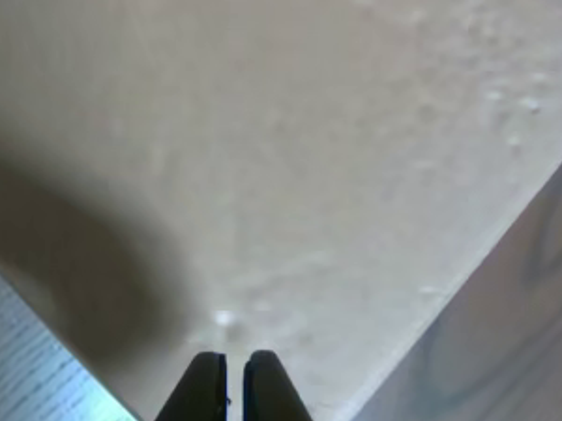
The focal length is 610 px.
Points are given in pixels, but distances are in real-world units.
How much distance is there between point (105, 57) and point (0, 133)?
2.4cm

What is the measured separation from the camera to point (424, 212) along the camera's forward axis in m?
0.140

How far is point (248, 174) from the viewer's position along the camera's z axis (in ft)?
0.404

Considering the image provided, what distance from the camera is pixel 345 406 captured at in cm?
13.0

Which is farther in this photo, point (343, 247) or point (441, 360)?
point (441, 360)

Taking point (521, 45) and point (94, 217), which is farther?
point (521, 45)

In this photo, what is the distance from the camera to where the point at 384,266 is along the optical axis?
13.6 cm

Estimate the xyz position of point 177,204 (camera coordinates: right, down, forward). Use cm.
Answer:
(-2.0, -0.1, 11.7)

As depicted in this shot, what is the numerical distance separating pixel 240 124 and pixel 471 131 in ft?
0.189

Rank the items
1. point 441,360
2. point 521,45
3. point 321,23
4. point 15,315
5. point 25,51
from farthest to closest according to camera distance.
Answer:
point 441,360
point 15,315
point 521,45
point 321,23
point 25,51

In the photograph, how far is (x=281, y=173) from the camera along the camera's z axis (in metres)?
0.126

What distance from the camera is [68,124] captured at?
10.9 cm

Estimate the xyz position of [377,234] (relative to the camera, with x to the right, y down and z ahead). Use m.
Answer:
(0.021, 0.005, 0.135)

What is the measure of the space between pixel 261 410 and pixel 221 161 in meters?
0.058

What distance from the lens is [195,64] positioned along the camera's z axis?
119 mm

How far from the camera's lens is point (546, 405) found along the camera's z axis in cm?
35.3

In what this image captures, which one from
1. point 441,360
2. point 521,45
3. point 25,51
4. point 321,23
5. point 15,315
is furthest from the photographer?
point 441,360

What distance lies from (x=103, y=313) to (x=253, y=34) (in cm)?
6.3

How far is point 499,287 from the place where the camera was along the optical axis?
0.327 metres

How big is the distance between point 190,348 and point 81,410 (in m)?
0.130

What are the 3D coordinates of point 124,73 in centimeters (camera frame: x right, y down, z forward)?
(-3.0, -2.6, 11.3)
